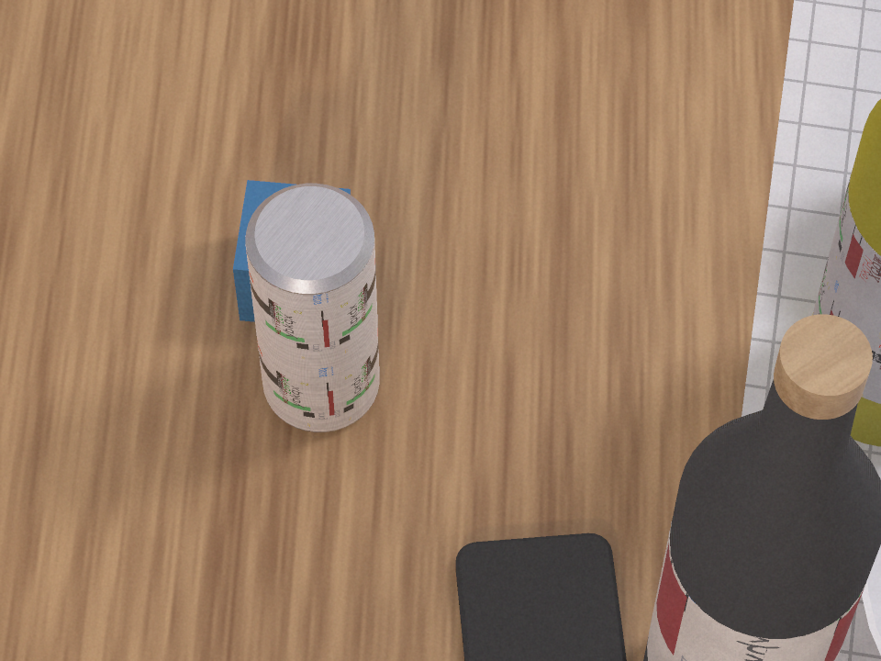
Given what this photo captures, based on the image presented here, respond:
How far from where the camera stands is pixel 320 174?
120.6 cm

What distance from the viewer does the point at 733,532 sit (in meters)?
0.89

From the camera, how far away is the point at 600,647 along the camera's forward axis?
1082 millimetres

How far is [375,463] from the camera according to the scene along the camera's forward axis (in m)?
1.13

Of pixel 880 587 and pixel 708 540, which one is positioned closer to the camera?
pixel 708 540

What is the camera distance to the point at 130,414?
1144 millimetres

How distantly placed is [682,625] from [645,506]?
162 millimetres

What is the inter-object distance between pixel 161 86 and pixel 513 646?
338 millimetres

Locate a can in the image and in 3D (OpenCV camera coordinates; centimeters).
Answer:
(315, 306), at (-5.1, -1.0, 103.4)

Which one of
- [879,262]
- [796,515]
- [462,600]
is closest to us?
[796,515]

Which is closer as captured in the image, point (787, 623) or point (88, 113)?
point (787, 623)

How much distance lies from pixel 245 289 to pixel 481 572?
0.552 ft

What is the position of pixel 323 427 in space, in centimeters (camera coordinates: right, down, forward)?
(-5.2, 4.3, 113.1)

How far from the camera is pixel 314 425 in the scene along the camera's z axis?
112.9cm

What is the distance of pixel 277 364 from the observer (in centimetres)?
109.1

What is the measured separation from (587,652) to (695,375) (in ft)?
0.49

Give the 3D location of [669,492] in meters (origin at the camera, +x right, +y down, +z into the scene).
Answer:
(0.102, 0.072, 1.126)

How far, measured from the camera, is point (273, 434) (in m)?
1.14
